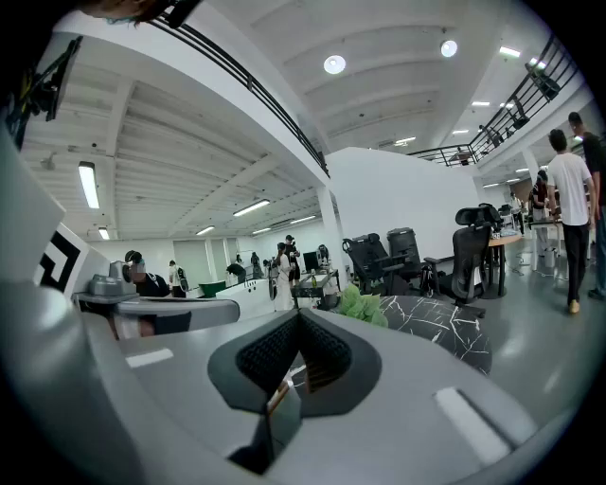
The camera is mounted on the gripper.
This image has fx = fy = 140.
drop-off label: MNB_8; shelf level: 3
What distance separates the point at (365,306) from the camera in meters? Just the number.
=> 0.39
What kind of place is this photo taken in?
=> a large open indoor workspace
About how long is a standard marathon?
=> about 42 kilometres
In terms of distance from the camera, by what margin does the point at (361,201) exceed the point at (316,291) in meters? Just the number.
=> 1.59
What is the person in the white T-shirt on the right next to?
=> another person, in dark clothes
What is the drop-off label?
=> MNB_8
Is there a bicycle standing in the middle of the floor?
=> no
